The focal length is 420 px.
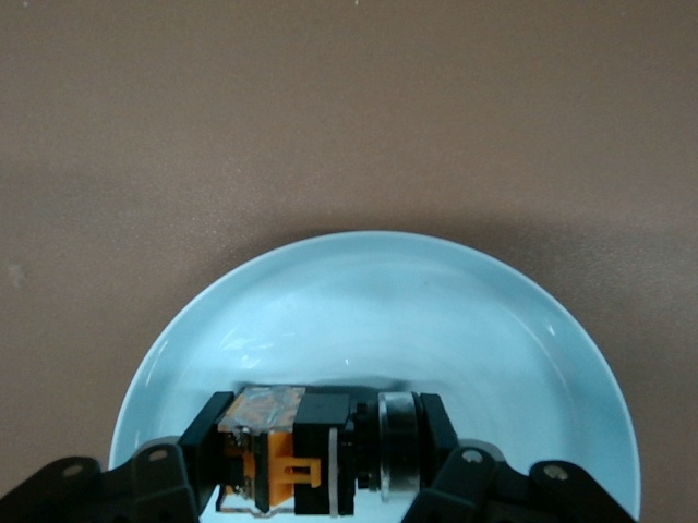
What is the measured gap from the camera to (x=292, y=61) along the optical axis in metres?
0.158

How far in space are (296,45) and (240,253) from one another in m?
0.081

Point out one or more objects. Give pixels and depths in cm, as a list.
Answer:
- orange switch (272,469): 12.7 cm
- light blue plate (436,316): 15.3 cm

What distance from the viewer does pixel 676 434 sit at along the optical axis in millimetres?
166

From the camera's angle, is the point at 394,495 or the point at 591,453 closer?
the point at 394,495

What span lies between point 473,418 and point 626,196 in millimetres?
103

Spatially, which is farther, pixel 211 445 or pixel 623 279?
pixel 623 279

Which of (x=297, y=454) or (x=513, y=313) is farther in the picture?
(x=513, y=313)

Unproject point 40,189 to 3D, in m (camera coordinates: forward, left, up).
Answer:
(0.161, 0.119, 0.030)

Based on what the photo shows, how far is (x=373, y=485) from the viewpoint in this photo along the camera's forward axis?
0.133 m

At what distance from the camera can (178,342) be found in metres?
0.150

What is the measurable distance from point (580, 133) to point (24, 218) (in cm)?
21.6

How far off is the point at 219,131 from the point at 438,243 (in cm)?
9.2

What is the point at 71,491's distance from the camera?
0.096m

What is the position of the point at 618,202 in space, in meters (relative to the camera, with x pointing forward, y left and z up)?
(0.161, -0.102, 0.025)

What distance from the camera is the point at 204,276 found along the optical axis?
16.2 centimetres

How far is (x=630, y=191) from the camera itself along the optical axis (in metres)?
0.161

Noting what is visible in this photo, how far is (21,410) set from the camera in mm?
165
